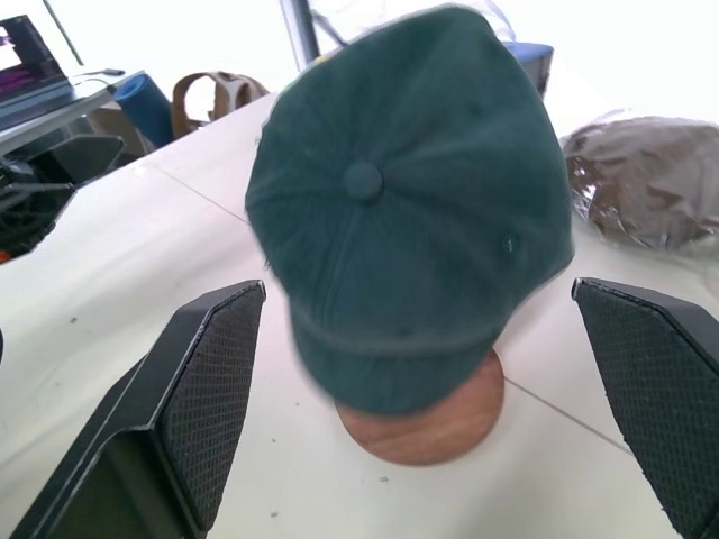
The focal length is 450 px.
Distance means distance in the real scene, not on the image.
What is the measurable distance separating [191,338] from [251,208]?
0.365 ft

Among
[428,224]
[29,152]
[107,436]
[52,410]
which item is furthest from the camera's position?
[52,410]

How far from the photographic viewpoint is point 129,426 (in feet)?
0.186

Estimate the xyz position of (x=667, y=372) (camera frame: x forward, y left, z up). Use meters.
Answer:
(0.072, -0.052, -0.017)

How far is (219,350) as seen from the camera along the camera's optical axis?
0.250 feet

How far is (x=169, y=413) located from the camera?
2.37 inches

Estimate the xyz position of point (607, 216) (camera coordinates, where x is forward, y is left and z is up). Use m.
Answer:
(0.435, -0.249, 0.052)

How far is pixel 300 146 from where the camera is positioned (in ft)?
0.552

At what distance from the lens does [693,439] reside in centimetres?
6.7

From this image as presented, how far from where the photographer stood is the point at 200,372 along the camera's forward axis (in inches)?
2.71

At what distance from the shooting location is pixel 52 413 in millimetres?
416

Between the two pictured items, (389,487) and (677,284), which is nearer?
(389,487)

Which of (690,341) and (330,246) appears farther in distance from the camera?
(330,246)

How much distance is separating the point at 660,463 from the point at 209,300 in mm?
84

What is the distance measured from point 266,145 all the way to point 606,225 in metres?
0.385

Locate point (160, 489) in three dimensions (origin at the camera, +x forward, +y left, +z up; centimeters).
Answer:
(6.2, 2.7, -3.1)

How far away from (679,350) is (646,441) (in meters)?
0.019

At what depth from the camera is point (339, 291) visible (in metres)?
0.158

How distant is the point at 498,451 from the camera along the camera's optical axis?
1.076 ft

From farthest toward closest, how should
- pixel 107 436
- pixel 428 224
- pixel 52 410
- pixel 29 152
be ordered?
pixel 52 410, pixel 29 152, pixel 428 224, pixel 107 436

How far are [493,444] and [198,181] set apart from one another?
1.893ft

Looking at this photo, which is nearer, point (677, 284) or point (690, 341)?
point (690, 341)
